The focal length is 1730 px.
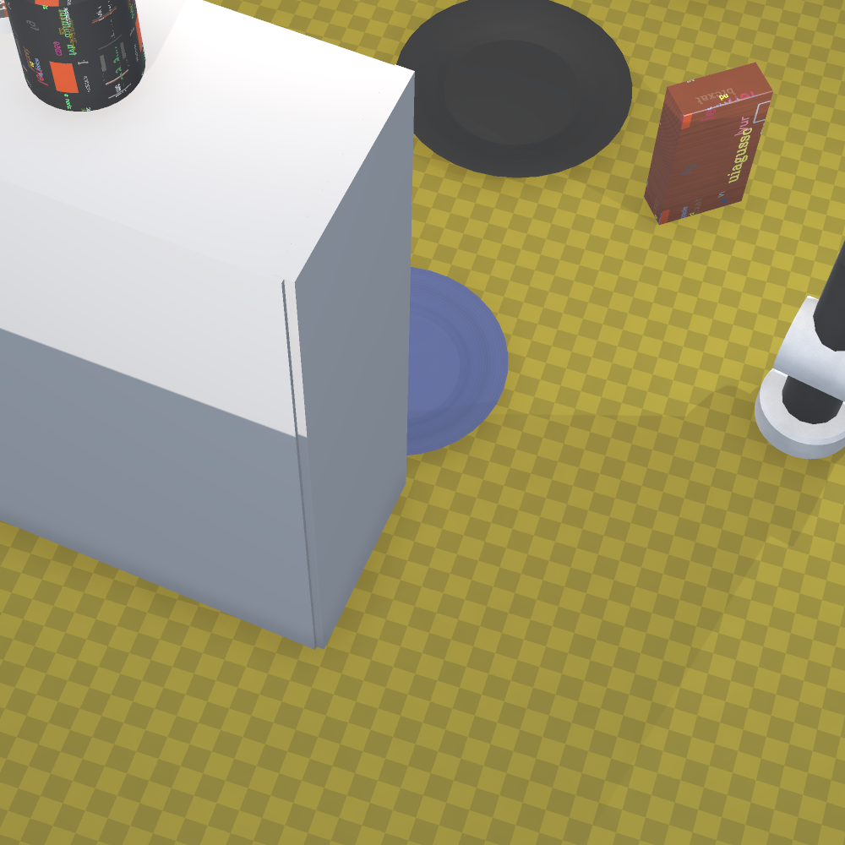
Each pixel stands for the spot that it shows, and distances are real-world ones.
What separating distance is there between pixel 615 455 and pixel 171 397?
0.546 meters

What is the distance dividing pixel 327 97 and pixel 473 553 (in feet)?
1.915

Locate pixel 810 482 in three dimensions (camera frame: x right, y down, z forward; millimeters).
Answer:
(366, 56, 1627)

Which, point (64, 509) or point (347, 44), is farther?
point (347, 44)

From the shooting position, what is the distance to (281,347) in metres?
1.105

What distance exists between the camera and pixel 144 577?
5.114 ft

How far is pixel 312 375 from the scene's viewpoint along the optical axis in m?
1.157

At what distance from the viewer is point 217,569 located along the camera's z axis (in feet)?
4.818

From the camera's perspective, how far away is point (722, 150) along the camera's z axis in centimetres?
169.9

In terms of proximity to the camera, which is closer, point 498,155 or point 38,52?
point 38,52

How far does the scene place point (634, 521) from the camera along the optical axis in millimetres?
1602

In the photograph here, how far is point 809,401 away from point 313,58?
26.15 inches

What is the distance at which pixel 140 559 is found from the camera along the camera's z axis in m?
1.526

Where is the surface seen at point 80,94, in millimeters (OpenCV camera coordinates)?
(-214, -206, 1082)

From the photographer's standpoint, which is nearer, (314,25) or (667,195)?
(667,195)

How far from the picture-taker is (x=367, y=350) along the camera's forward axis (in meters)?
1.282

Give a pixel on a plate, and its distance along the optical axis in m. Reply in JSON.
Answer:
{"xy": [516, 86], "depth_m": 1.859}

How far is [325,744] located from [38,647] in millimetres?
271
